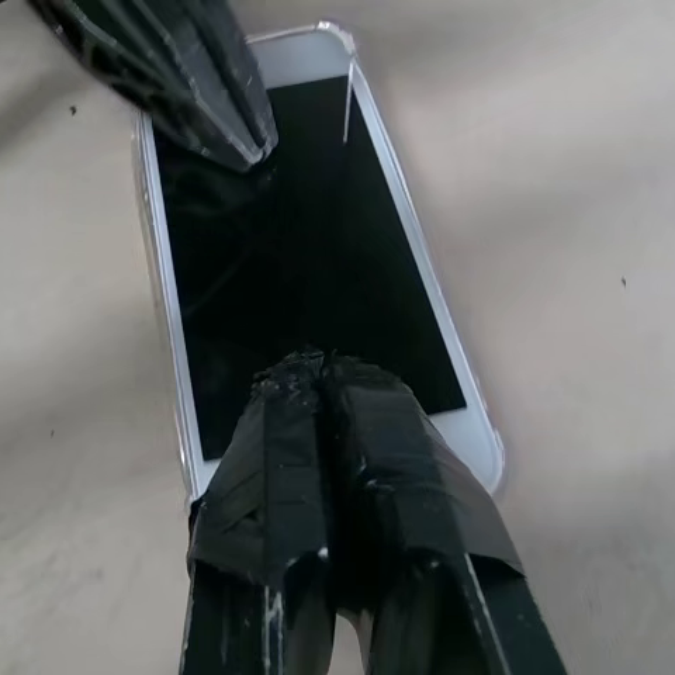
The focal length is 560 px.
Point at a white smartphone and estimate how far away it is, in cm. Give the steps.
Pixel: (298, 253)
Edges: (156, 296), (428, 253)
Apparent span = sqrt((428 - 156)^2 + (296 - 253)^2) = 275 px
Physical span: about 6.0 cm
Depth = focal length * physical span / apparent span = 560 * 6.0 / 275 = 12.2 cm
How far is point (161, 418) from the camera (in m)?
0.113
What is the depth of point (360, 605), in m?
0.063
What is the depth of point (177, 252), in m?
0.124
